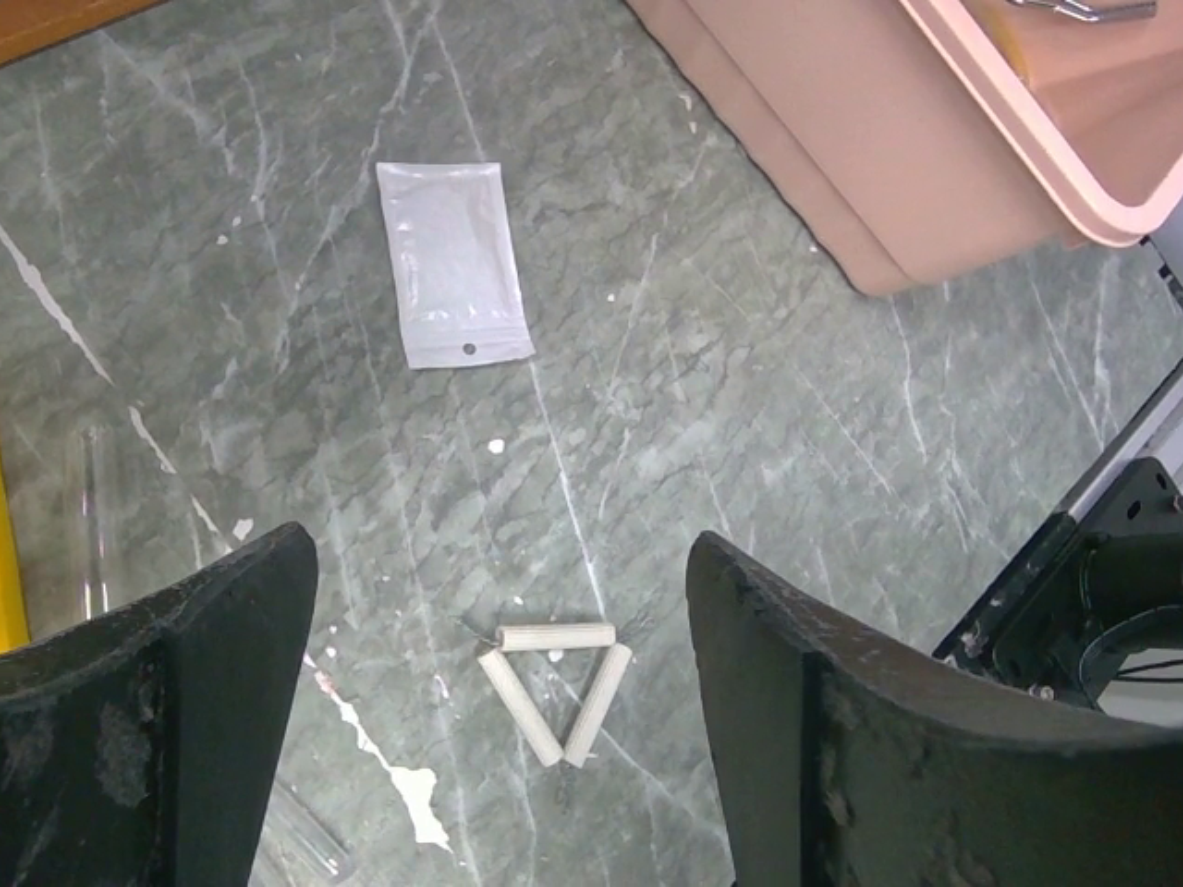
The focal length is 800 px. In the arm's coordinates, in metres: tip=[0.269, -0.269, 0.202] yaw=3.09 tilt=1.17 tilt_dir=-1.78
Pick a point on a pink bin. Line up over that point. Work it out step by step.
Pink bin: pixel (945, 157)
Where the gripper would land: (356, 599)
Offset right in the image ≈ 0.224 m
Offset up in the image ≈ 0.190 m
Image right, in the arm's axes = (cos(yaw), sin(yaw)) = (cos(3.09), sin(3.09)) = (-0.999, 0.052)
Image up, in the arm's axes = (-sin(yaw), cos(yaw)) = (-0.052, -0.999)
Move = offset right × image right + offset up × image up = 0.224 × (-0.999, 0.052) + 0.190 × (-0.052, -0.999) = (-0.234, -0.178) m
Target = tip + move = (0.269, -0.269) + (-0.234, -0.178) = (0.035, -0.447) m
Length of the move = √((-0.234)² + (-0.178)²) = 0.294 m
Already lined up (within 0.02 m)? 0.294 ≥ 0.02, so no
